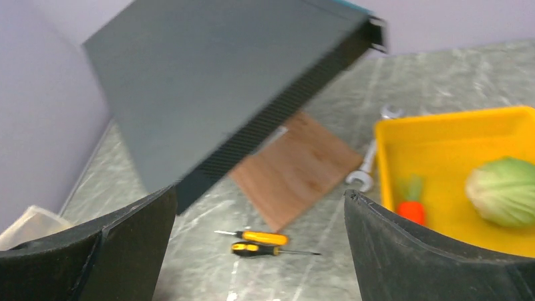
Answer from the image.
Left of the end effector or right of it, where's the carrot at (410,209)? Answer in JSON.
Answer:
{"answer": "right"}
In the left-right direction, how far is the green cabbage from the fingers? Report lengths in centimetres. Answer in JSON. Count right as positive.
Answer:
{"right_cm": 32.7}
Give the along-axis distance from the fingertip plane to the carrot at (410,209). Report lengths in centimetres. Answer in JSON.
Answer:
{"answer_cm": 14.9}
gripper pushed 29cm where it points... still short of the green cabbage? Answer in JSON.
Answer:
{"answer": false}
